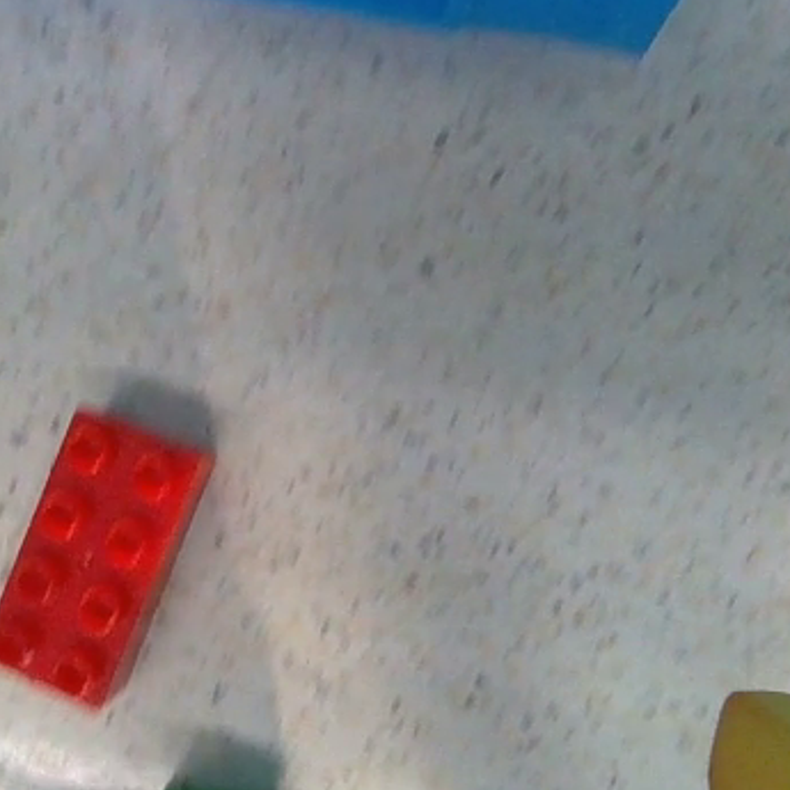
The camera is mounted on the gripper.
> If a hand at the photo's centre retreats from the red studded brick near column 97, row 557, does it go left or right?
right
> Which way should the camera turn, left or right, for the red studded brick near column 97, row 557 to leave the frame before whatever is at the centre of the current view does?
right
